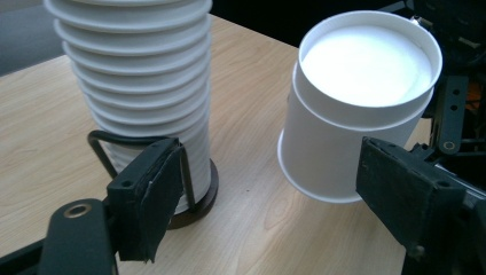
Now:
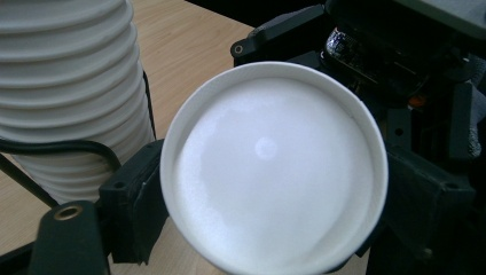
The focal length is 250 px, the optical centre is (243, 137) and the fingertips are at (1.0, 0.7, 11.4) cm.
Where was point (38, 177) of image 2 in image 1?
[122, 165]
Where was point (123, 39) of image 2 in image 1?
[203, 42]
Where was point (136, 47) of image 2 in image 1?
[208, 51]
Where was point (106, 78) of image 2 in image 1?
[190, 71]
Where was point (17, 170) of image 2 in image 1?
[106, 157]
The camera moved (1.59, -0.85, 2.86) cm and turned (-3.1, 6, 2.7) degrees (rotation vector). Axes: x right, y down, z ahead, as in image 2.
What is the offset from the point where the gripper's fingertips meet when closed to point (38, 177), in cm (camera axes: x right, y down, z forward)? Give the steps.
In image 1: (122, 165)
Lens distortion: small
Corrected for the turn = (122, 165) rotated by (3.1, -6, -2.7) degrees = (90, 159)
Parallax in x = 90 - 38 = 52 px
Pixels from centre = 90 - 243 = -153 px
Depth = (focal length · move right - pixels from centre · move ahead) / parallax = (250 · 1.59 - (-153) · 2.86) / 52 = (397.5 - (-437.58)) / 52 = 835.08 / 52 = 16.1 cm
Right of the camera ≈ -13.4 cm
Down from the camera ≈ 2.6 cm
Offset = (right, down, depth) - fingertips = (-13.4, 2.6, 16.1) - (1.0, 0.7, 11.4) = (-14.4, 1.9, 4.7) cm
Between the fingers? no
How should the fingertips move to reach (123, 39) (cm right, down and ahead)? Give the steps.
In image 1: (203, 42)
Lens distortion: small
Corrected for the turn = (203, 42) rotated by (3.1, -6, -2.7) degrees = (169, 26)
Parallax in x = 169 - 123 = 46 px
Pixels from centre = 169 - 243 = -74 px
Depth = (focal length · move right - pixels from centre · move ahead) / parallax = (250 · 1.59 - (-74) · 2.86) / 46 = (397.5 - (-211.64)) / 46 = 609.14 / 46 = 13.2 cm
Right of the camera = (x - centre x) · depth / focal length = (123 - 243) · 13.2 / 250 = -6.3 cm
Down from the camera = (y - centre y) · depth / focal length = (39 - 137) · 13.2 / 250 = -5.2 cm
Offset = (right, down, depth) - fingertips = (-6.3, -5.2, 13.2) - (1.0, 0.7, 11.4) = (-7.3, -5.9, 1.8) cm
Between the fingers? no
